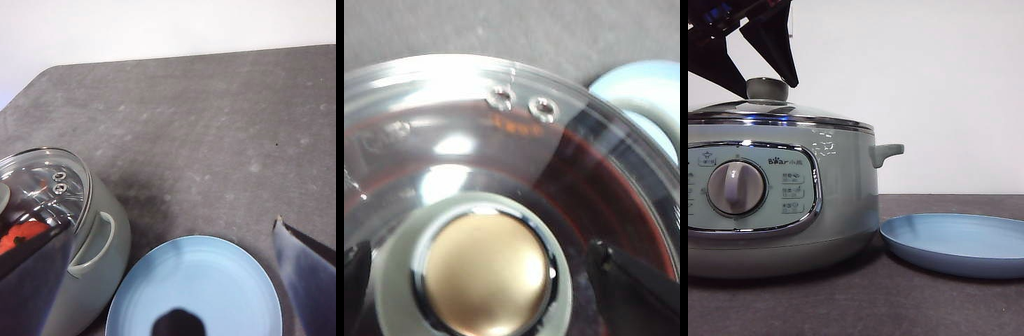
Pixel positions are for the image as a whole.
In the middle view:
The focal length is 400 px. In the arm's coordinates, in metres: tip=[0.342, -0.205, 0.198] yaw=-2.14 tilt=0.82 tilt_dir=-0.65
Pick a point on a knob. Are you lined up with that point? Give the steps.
Knob: pixel (481, 285)
Going straight down, the gripper lands at: (480, 252)
Gap right in the picture ~ -0.001 m
Gap up in the picture ~ -0.014 m
Picture right, in the arm's axes = (cos(yaw), sin(yaw)) = (cos(-2.14), sin(-2.14)) = (-0.539, -0.842)
Picture up, in the arm's axes = (-sin(yaw), cos(yaw)) = (0.842, -0.539)
Move = gap right * picture right + gap up * picture up = -0.001 * (-0.539, -0.842) + (-0.014) * (0.842, -0.539) = (-0.011, 0.008) m
Goal = tip + move = (0.342, -0.205) + (-0.011, 0.008) = (0.331, -0.197) m
Length of the move = sqrt((-0.011)**2 + 0.008**2) = 0.014 m
Lined up (within 0.02 m)? 0.014 < 0.02, so yes
